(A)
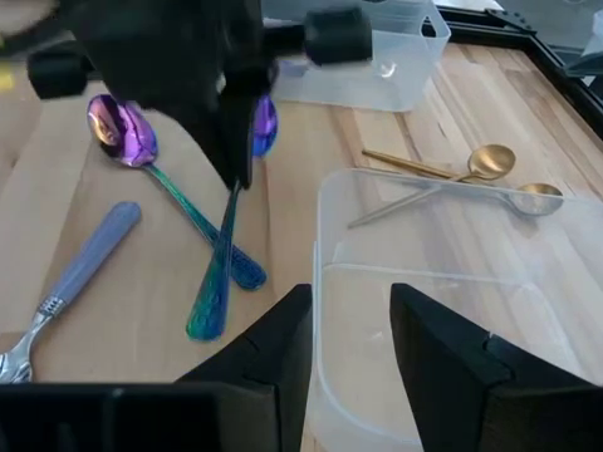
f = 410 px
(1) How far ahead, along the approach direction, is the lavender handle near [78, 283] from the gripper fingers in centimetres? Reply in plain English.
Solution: 11.6 cm.
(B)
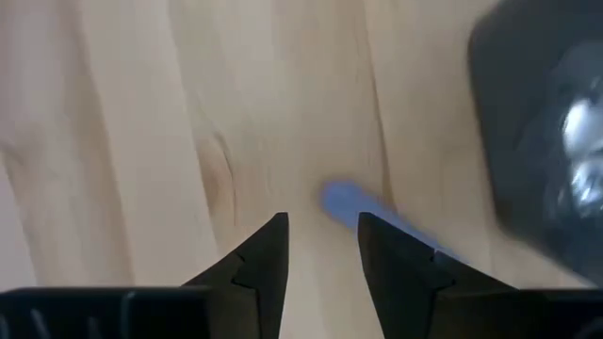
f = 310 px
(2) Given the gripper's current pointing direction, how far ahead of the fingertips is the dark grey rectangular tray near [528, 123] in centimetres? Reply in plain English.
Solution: 4.9 cm.
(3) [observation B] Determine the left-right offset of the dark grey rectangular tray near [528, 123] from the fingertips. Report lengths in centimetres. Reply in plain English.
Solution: Estimate: 9.9 cm to the right.
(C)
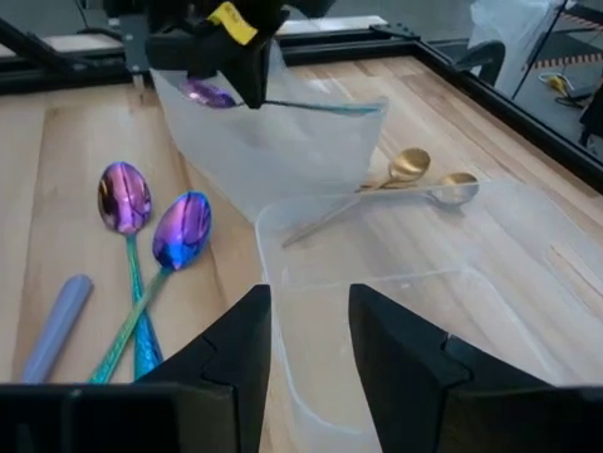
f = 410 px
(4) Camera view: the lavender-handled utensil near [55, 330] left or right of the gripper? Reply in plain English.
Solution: Left.
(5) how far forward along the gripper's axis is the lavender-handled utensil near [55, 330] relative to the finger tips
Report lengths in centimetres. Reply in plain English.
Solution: It's 12.5 cm.
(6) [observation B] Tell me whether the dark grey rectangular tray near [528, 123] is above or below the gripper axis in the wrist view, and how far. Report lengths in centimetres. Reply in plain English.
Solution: Around 2.6 cm up, I think.
